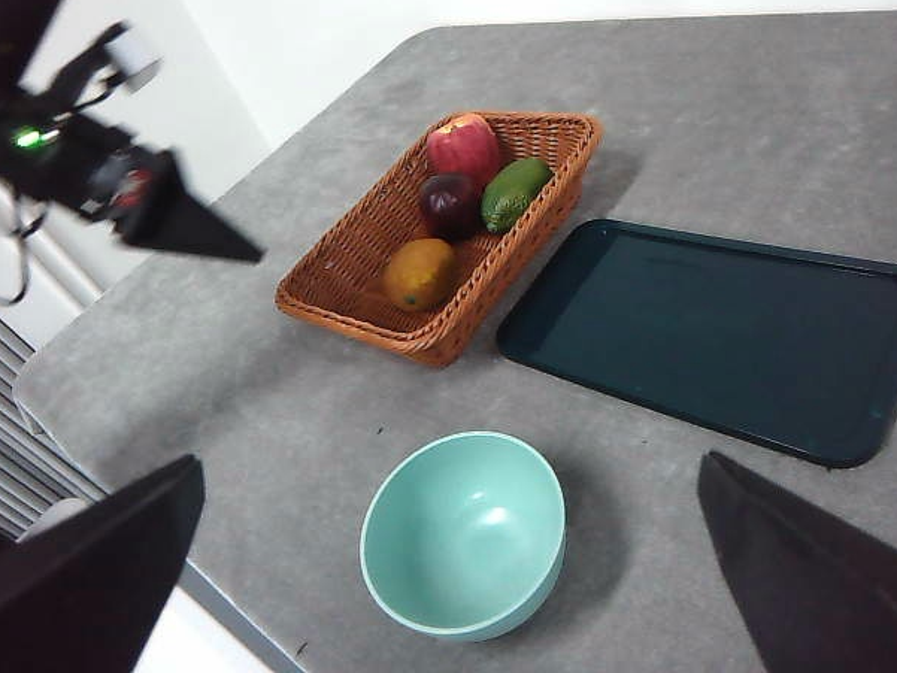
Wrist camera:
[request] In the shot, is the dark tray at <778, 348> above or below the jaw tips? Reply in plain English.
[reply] In the shot, the dark tray at <778, 348> is above the jaw tips.
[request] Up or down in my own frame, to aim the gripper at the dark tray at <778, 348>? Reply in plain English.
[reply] Move down.
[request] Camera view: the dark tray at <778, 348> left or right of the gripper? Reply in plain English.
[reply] Right, judging by the image.
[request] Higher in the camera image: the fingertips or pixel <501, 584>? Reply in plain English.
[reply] In the camera image, the fingertips appear higher than pixel <501, 584>.
